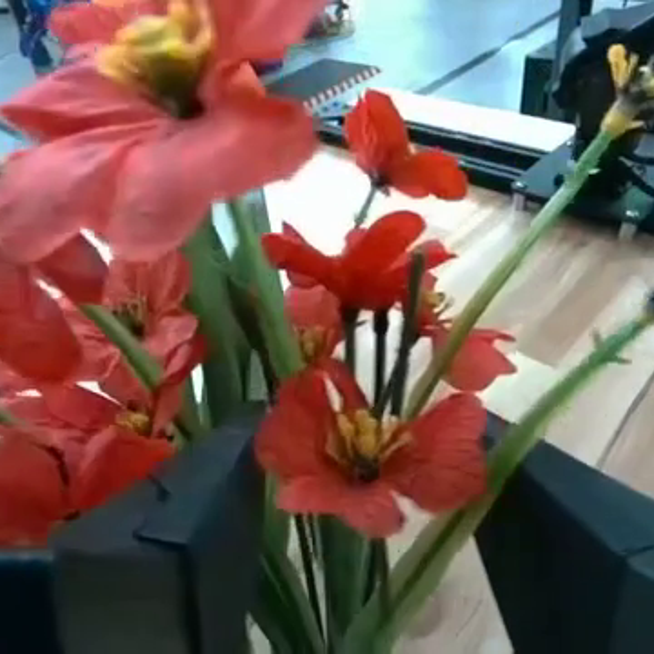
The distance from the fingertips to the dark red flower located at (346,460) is 2.4 cm.
